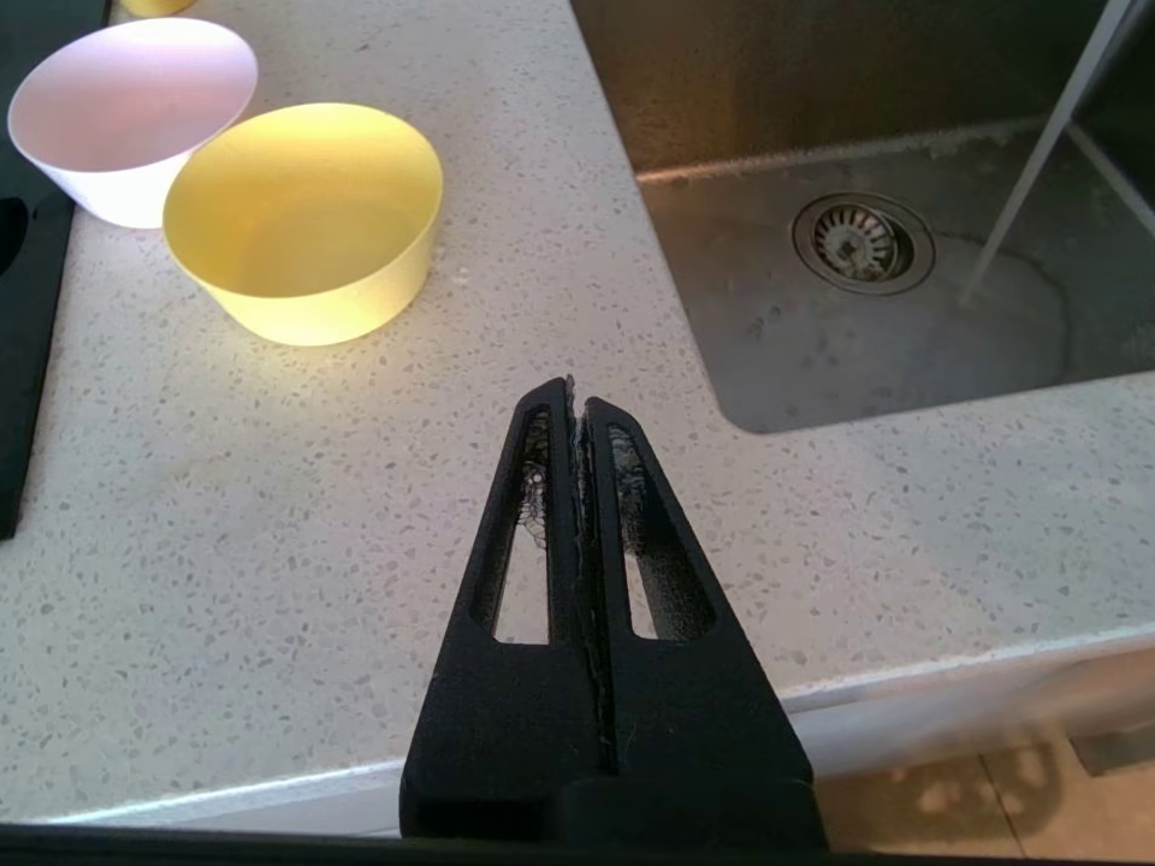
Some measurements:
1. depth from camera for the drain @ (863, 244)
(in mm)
655 millimetres
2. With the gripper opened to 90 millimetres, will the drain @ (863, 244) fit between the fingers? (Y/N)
N
